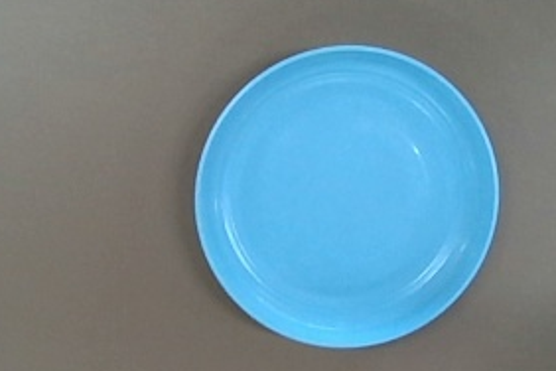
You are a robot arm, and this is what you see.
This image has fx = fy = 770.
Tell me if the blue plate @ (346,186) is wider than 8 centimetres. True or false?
True.

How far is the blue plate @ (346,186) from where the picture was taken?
51.7 centimetres.

